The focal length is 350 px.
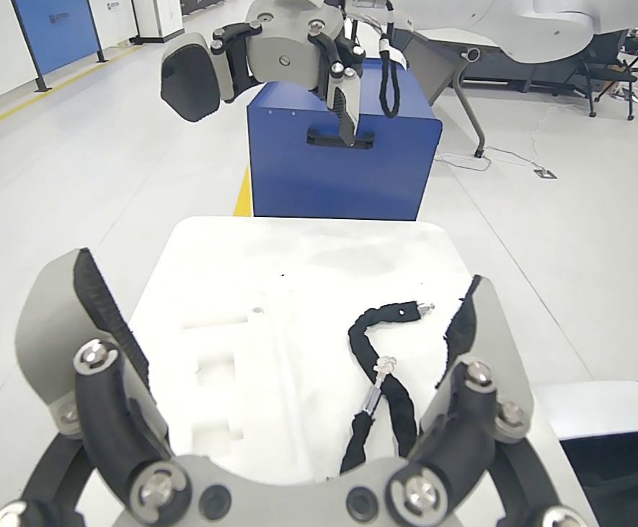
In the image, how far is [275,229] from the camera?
2.460 feet

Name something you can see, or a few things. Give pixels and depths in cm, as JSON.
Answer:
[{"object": "lock", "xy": [387, 380], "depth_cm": 46.9}, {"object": "blue cabinet", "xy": [341, 183], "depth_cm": 80.1}]

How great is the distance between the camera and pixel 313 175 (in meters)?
0.794

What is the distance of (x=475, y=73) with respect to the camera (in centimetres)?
390.5

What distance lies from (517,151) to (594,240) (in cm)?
111.1

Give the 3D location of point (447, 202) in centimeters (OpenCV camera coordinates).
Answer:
(75.9, -35.9, 209.5)

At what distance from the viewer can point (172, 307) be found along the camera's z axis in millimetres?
521

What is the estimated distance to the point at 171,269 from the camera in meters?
0.622

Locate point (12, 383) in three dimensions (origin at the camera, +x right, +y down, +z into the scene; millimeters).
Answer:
(-988, 391, 1003)

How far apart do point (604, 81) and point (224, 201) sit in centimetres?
460.5

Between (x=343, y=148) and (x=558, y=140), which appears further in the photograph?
(x=558, y=140)

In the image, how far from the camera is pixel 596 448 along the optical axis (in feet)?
2.349

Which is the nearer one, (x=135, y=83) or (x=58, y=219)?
(x=58, y=219)

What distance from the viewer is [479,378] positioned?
83 mm

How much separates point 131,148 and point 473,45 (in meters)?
2.372

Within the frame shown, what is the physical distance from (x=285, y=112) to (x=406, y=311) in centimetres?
47.0

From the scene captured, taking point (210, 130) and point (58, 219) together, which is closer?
point (58, 219)

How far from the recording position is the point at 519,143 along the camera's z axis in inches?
112.83
